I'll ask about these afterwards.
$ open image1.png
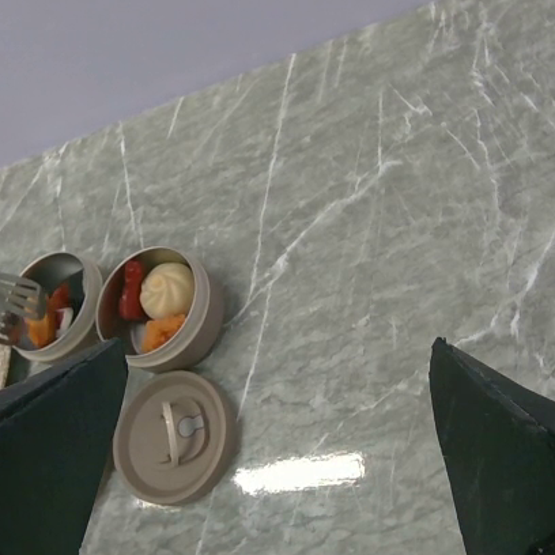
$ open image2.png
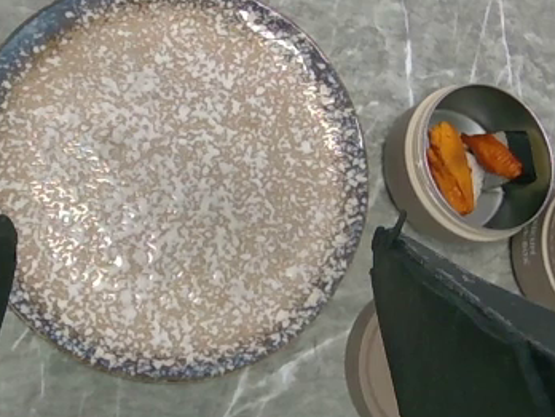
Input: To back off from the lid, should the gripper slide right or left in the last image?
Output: left
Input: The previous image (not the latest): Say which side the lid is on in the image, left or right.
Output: left
